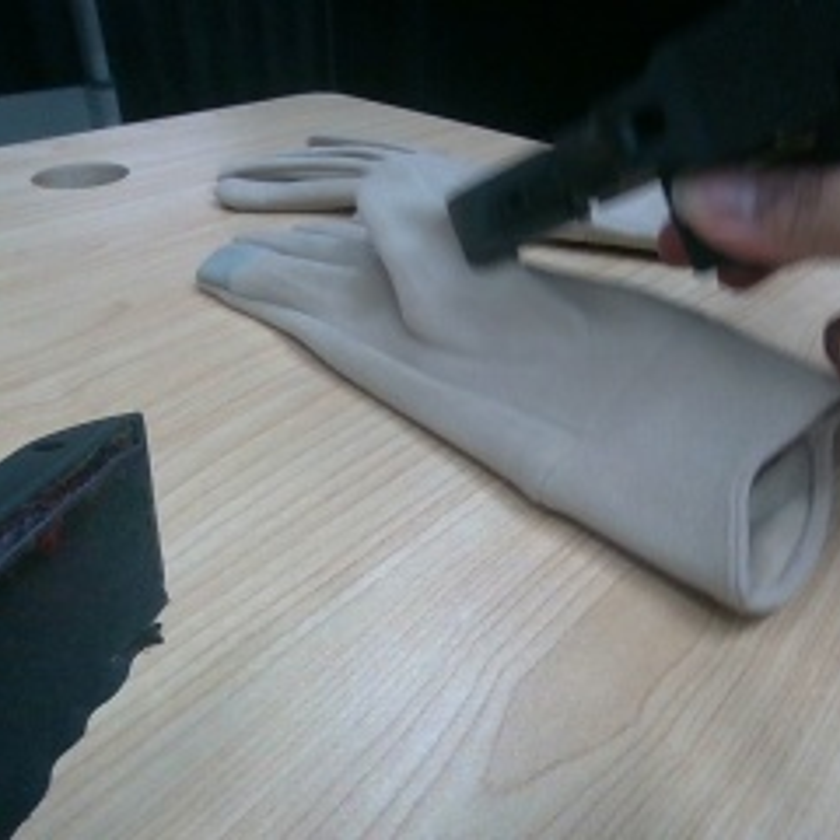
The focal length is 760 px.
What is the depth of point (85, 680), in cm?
7.6
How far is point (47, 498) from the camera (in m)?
0.07
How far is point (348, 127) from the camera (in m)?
0.53
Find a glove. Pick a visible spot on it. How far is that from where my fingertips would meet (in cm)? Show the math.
Where the fingertips would meet: at (523, 471), depth ~ 11.4 cm
Glove: at (652, 425), depth ~ 19.6 cm
Forward = object depth - fingertip depth = 19.6 - 11.4 = 8.2 cm
Right of the fingertips ~ 4.0 cm
Down from the fingertips ~ -0.6 cm
Total distance = sqrt(forward**2 + right**2 + down**2) = sqrt(8.2**2 + 4.0**2 + (-0.6)**2) = 9.1 cm
